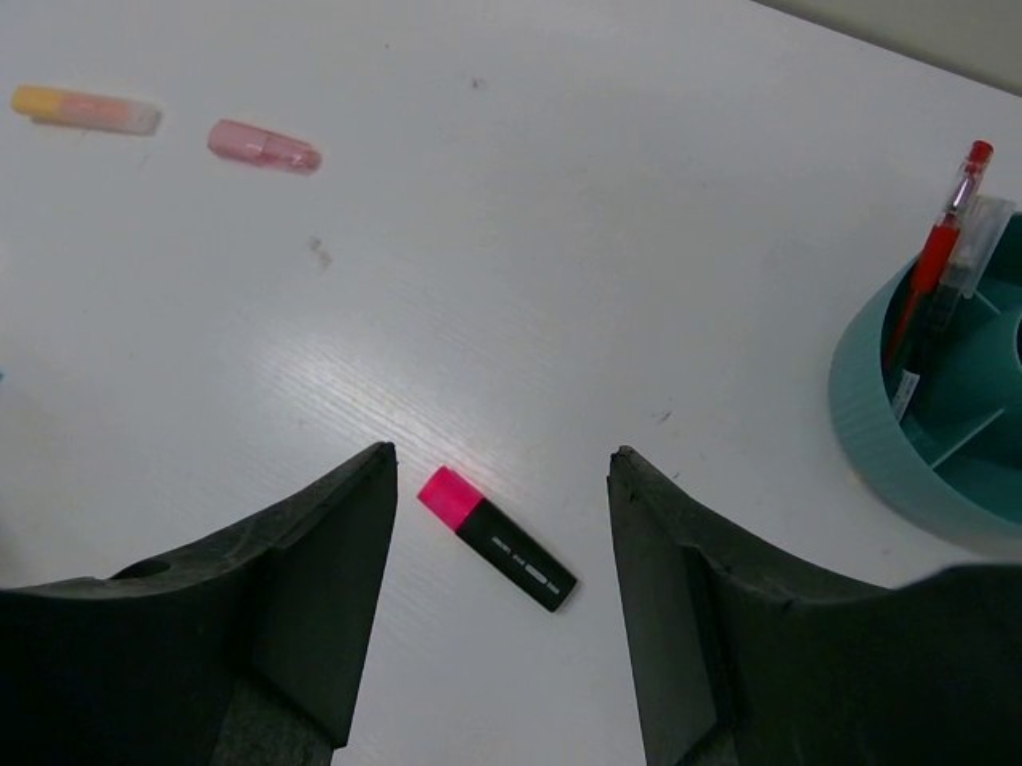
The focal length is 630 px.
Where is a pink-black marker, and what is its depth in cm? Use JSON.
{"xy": [449, 495], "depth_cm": 37.1}
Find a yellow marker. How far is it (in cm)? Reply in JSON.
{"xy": [48, 104], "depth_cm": 48.8}
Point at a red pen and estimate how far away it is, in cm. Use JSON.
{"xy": [934, 254], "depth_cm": 27.9}
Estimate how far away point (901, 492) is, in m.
0.31
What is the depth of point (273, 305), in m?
0.43
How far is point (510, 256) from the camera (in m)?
0.42
